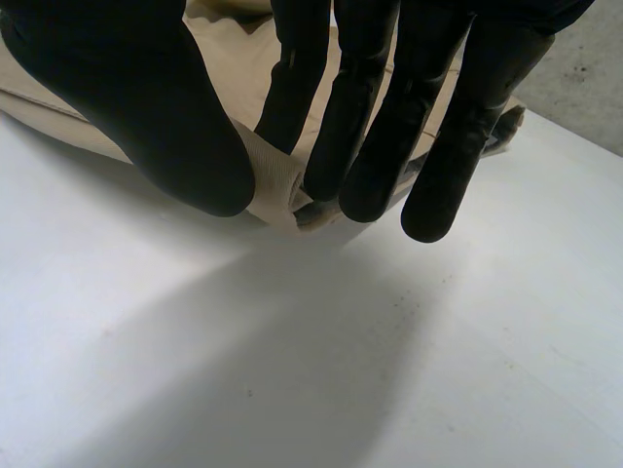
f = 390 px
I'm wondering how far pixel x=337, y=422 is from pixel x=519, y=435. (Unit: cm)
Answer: 7.1
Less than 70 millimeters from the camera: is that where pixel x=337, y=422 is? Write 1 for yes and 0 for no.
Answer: 0
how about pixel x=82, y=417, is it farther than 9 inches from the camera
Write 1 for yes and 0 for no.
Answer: 0
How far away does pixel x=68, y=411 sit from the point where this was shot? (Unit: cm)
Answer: 10.9
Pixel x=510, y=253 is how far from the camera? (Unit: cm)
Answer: 23.7
